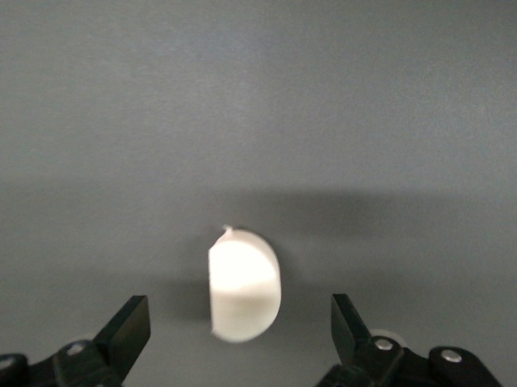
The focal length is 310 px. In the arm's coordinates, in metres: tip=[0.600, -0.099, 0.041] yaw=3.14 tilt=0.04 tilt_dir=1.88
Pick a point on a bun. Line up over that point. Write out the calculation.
Bun: pixel (242, 290)
Where the gripper would land: (243, 297)
Gap right in the image ~ 0.000 m
Gap up in the image ~ 0.004 m
Image right, in the arm's axes = (cos(yaw), sin(yaw)) = (cos(3.14), sin(3.14)) = (-1.000, 0.002)
Image up, in the arm's axes = (-sin(yaw), cos(yaw)) = (-0.002, -1.000)
Move = gap right * image right + gap up * image up = 0.000 * (-1.000, 0.002) + 0.004 * (-0.002, -1.000) = (0.000, -0.004) m
Target = tip + move = (0.600, -0.099) + (0.000, -0.004) = (0.600, -0.103) m
Distance to move = sqrt(0.000**2 + (-0.004)**2) = 0.004 m
Already lined up (within 0.02 m)? 0.004 < 0.02, so yes
